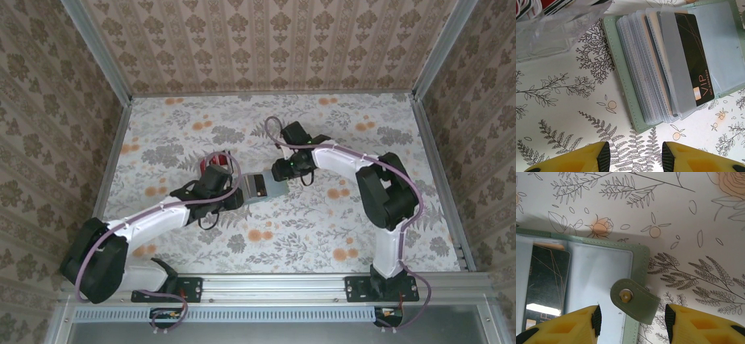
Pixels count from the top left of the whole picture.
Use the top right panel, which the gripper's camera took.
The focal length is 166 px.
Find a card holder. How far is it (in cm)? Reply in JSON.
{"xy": [624, 69], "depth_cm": 15.0}
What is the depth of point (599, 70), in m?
0.142
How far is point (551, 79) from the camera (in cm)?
12.9
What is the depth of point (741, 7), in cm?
20.8
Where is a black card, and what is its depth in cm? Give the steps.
Position in the image: (692, 59)
Edge pixels: (684, 13), (706, 102)
Size in the image = √((706 − 684)² + (102 − 13)²) = 92 px
Physical size ≈ 8.4 cm
Depth = focal length × physical size / size in the image = 166 × 8.4 / 92 = 15.2 cm
